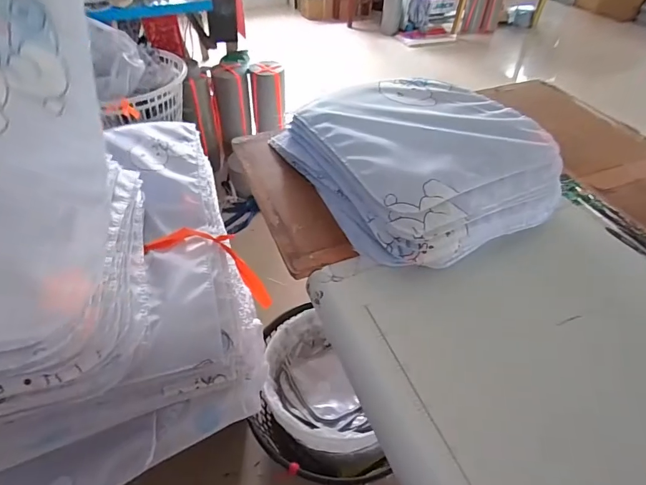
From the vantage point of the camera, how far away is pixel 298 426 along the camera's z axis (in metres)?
0.902

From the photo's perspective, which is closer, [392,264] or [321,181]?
[392,264]

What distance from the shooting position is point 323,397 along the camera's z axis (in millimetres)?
1094

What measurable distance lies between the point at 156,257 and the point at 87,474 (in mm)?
370

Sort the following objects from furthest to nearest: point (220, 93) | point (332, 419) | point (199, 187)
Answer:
1. point (220, 93)
2. point (332, 419)
3. point (199, 187)

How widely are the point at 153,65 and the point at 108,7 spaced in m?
0.302

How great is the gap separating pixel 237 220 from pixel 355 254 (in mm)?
1238

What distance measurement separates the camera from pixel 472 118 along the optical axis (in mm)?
679

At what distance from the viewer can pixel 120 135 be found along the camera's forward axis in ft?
3.064

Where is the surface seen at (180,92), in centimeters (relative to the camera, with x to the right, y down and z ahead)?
(-53.2, -55.8, 147.3)

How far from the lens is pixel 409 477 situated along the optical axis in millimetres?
415

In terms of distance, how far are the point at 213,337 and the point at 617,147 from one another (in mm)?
891

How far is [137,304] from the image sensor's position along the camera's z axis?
0.572 metres

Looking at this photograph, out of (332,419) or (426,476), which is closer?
(426,476)

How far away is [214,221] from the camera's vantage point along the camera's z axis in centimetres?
79.2

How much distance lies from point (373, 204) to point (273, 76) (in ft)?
4.864

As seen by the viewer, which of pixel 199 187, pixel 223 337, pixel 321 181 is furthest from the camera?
pixel 199 187

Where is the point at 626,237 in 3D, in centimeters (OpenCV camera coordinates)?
(49.3, -0.8, 64.0)

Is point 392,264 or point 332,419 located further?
point 332,419

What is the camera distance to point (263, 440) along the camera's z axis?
3.201 ft

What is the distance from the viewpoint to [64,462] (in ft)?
2.118

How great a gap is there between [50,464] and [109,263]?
37.9cm

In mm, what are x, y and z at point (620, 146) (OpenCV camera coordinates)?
(626, -201, 830)
